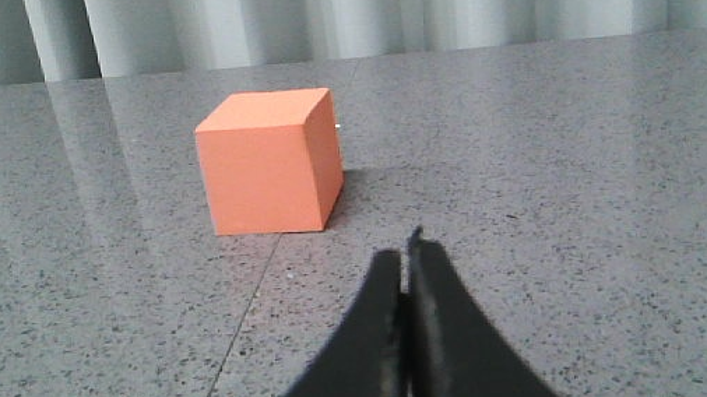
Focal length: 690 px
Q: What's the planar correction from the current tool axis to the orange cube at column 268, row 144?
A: Left by 7.1 centimeters, down by 7.1 centimeters
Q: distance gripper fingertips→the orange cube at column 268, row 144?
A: Around 24.9 centimeters
